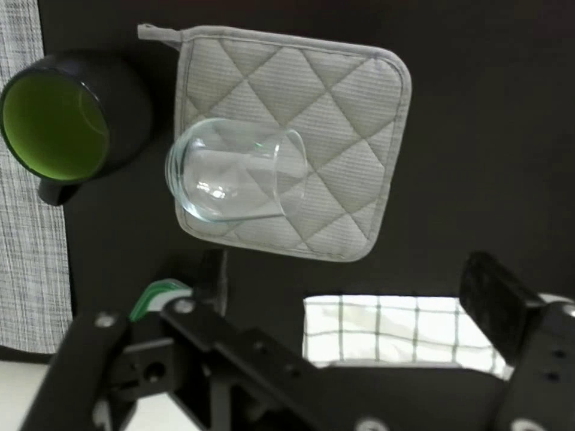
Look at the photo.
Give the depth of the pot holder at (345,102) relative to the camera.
39.5cm.

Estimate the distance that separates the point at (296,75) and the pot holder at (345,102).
4.9cm.

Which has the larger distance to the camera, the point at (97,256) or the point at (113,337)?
The point at (97,256).

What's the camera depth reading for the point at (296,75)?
38.9cm.

